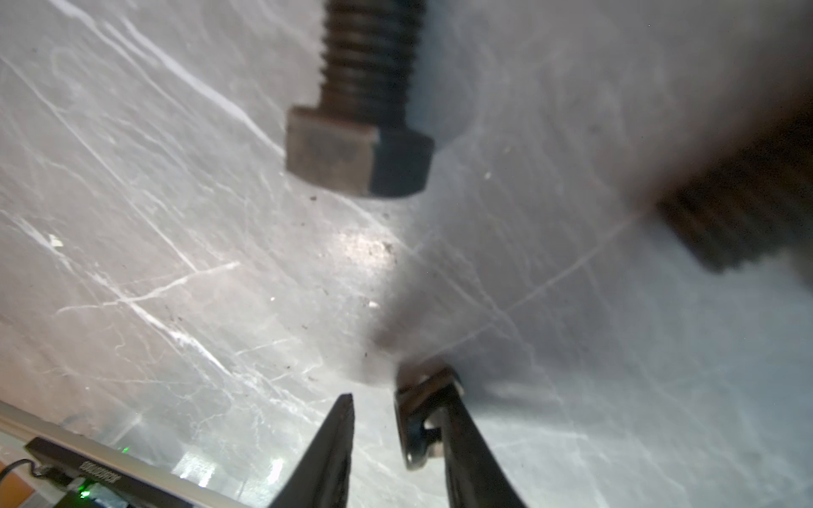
**What is the full left/right, up/down, forward/back move of the jaws toward the silver nut @ (x=414, y=425) (millimeters)? Count right and down and forward as positive.**
(4, 1, -4)

